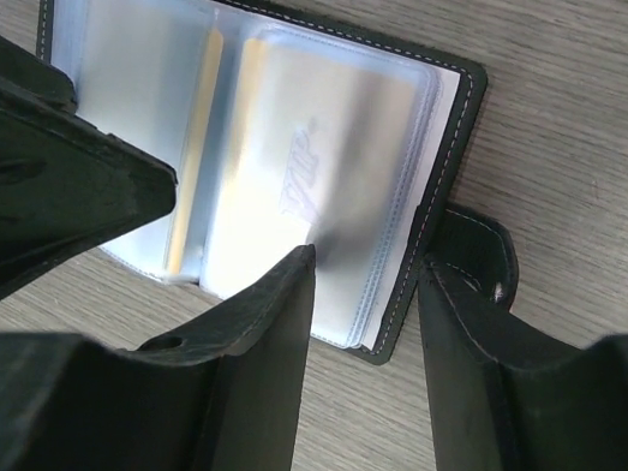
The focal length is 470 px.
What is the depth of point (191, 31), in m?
0.151
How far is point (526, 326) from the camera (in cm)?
8.8
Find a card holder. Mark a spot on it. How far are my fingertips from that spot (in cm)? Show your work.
Where the fingertips would meet: at (364, 263), depth ≈ 14.9 cm
Card holder: at (461, 123), depth ≈ 13.3 cm
Forward = object depth − fingertip depth = 13.3 − 14.9 = -1.6 cm
Right of the fingertips ≈ 2.8 cm
Down from the fingertips ≈ -4.1 cm
Distance = √(forward² + right² + down²) = √((-1.6)² + 2.8² + (-4.1)²) = 5.2 cm
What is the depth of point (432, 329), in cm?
10.7
